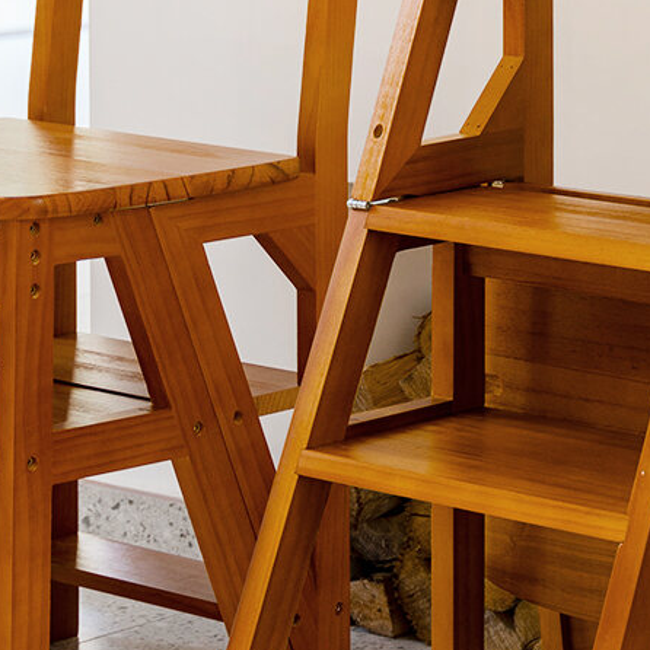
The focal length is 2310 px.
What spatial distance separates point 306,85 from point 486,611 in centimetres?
67

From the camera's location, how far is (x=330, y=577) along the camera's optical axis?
2.39 meters

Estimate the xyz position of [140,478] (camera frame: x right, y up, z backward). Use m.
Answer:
(-0.24, -0.20, -2.99)

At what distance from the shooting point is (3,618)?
2075 millimetres

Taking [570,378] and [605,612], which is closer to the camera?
[605,612]

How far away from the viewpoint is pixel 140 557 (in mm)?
2641

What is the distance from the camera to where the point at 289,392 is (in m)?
2.38

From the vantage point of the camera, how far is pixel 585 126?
255cm

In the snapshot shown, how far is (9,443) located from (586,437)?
0.53m

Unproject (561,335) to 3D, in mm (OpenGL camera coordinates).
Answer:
(231, -11, -2257)

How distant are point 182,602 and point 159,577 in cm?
11

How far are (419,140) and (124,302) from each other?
0.32 metres

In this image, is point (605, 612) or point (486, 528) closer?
point (605, 612)

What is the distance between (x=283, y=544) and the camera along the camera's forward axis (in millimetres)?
2062

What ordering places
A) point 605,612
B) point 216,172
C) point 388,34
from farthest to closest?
1. point 388,34
2. point 216,172
3. point 605,612

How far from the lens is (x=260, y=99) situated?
2827 mm

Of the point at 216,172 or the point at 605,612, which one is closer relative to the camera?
the point at 605,612

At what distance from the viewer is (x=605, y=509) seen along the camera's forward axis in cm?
186

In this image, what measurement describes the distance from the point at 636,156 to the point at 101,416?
68cm

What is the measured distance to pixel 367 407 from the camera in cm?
270

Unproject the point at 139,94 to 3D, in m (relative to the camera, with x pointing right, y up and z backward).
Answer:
(-0.24, 0.29, -2.94)

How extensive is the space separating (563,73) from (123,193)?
2.19ft

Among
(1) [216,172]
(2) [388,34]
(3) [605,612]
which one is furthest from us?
(2) [388,34]
